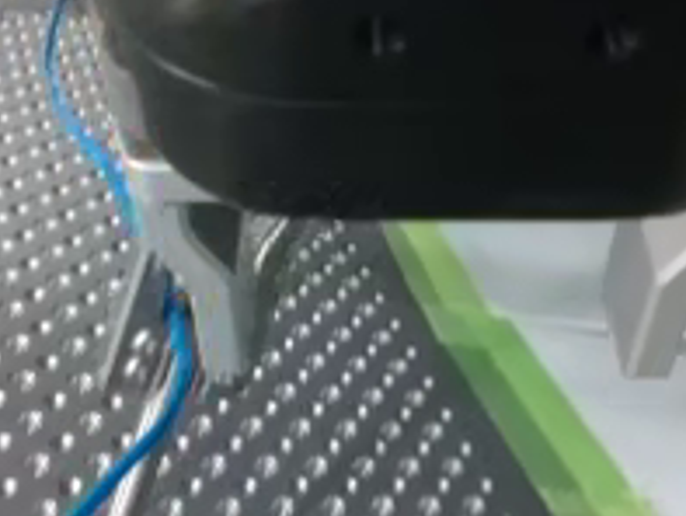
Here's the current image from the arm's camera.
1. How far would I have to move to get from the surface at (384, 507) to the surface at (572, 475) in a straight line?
9.6 centimetres
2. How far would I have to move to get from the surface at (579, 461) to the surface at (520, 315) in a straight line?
10.8 centimetres
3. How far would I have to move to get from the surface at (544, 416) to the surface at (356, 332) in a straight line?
9.1 centimetres
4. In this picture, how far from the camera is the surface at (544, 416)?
46.3 centimetres
